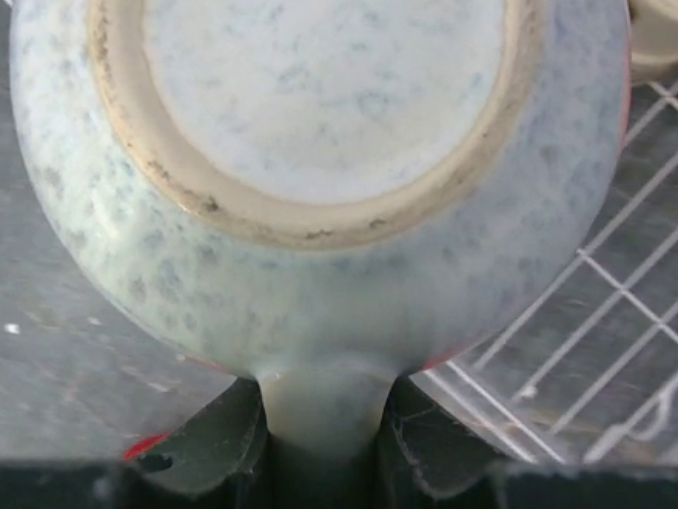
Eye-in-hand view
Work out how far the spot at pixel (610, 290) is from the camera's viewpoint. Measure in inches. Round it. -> Looking through the camera, the spot at pixel (610, 290) is about 14 in away.
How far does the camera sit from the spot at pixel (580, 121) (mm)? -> The z-distance from the camera to the spot at pixel (580, 121) is 76 mm.
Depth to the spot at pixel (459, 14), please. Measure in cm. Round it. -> Relative to the camera, the spot at pixel (459, 14) sits at a depth of 7 cm.
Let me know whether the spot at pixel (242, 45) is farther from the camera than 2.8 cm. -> Yes.
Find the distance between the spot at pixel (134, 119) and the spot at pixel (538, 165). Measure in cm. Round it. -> The straight-line distance between the spot at pixel (134, 119) and the spot at pixel (538, 165) is 5 cm.
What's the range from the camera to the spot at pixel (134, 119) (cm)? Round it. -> The estimated depth of the spot at pixel (134, 119) from the camera is 7 cm.
